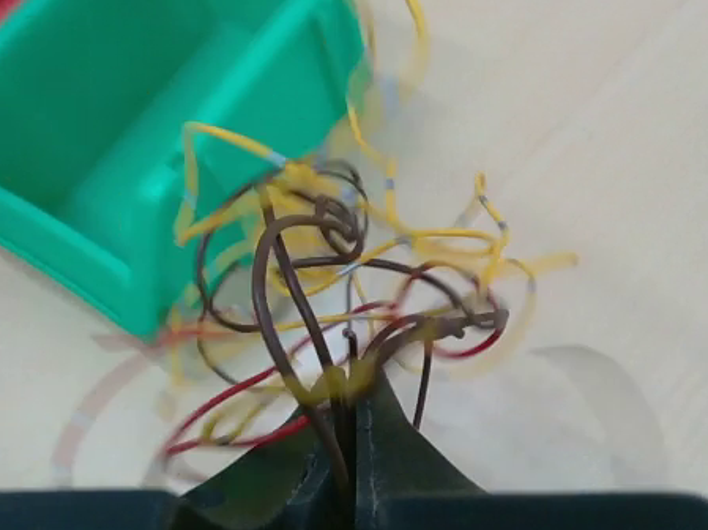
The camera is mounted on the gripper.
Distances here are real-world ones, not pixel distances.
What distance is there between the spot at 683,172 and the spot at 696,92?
Approximately 4.5 cm.
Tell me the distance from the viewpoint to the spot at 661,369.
Approximately 23.1 cm.
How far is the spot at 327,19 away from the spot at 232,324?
Approximately 13.1 cm.
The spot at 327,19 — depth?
Approximately 25.1 cm.
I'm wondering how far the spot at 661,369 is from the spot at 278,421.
Approximately 15.1 cm.
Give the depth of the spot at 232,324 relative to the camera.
Approximately 27.3 cm.
